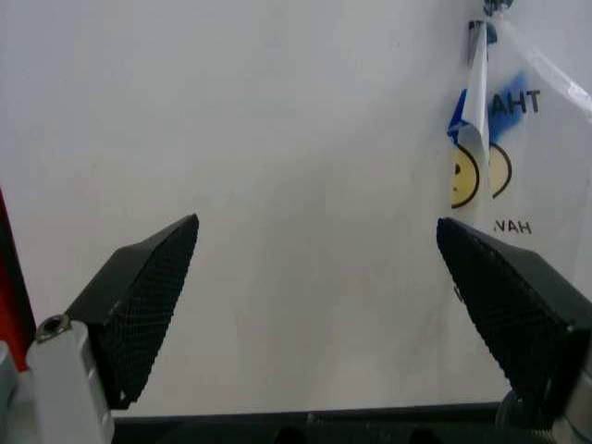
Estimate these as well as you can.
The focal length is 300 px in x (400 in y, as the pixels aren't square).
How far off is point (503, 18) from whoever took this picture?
44.5 centimeters
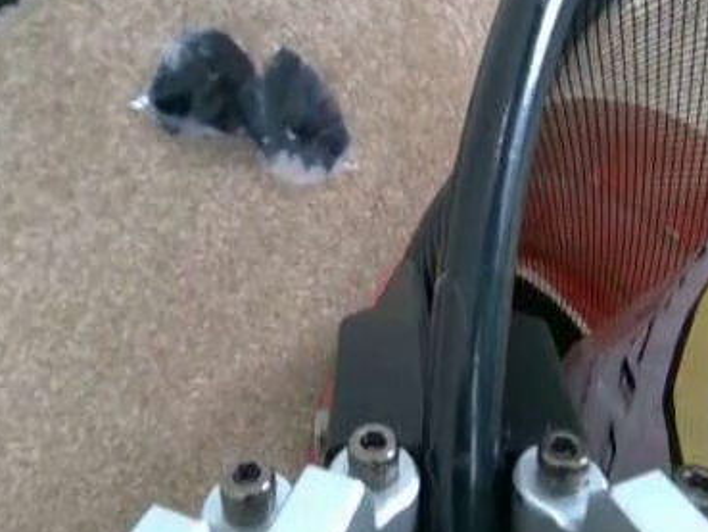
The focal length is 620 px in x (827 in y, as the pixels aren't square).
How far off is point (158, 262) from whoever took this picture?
34.2 centimeters
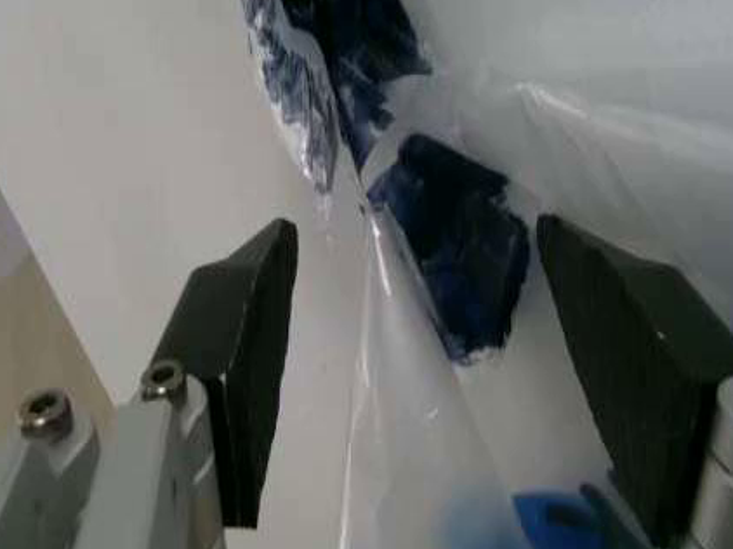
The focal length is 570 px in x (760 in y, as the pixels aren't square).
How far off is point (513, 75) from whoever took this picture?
13.1 centimeters
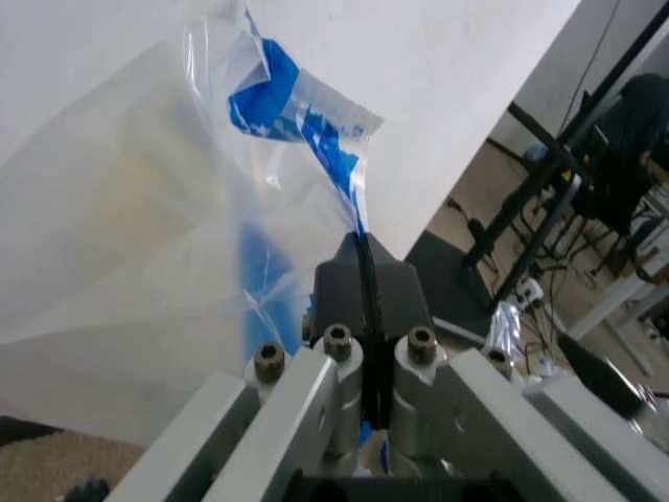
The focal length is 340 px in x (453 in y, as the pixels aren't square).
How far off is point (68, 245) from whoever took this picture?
35.1 centimeters
